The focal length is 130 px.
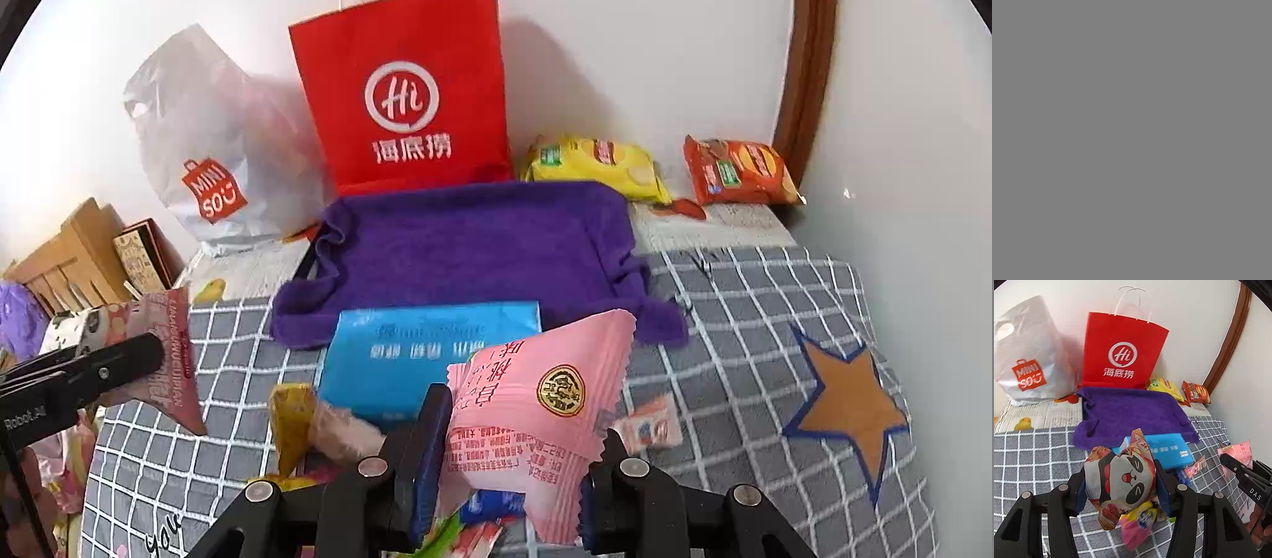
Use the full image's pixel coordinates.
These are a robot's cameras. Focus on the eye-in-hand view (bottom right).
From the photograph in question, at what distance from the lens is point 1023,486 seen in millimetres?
168

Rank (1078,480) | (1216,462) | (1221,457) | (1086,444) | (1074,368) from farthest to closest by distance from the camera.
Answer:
1. (1074,368)
2. (1216,462)
3. (1086,444)
4. (1221,457)
5. (1078,480)

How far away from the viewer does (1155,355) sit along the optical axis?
0.377 metres

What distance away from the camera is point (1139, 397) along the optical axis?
0.471 m

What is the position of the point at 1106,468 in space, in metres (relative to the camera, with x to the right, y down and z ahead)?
(-0.017, 0.031, 0.078)

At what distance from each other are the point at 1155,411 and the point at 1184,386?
29.5 cm

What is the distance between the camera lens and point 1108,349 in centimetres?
33.2

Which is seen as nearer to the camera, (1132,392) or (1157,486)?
(1157,486)

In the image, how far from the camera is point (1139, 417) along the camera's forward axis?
0.411m

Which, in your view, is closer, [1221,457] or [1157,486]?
[1157,486]

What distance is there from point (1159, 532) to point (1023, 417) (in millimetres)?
449

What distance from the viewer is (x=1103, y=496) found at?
70 mm

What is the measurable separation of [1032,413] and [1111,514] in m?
0.372

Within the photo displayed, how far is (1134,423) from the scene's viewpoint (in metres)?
0.382

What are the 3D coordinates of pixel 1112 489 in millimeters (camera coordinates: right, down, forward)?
(-12, 43, 71)

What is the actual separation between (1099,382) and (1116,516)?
397 millimetres

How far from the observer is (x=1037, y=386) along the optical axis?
0.284m
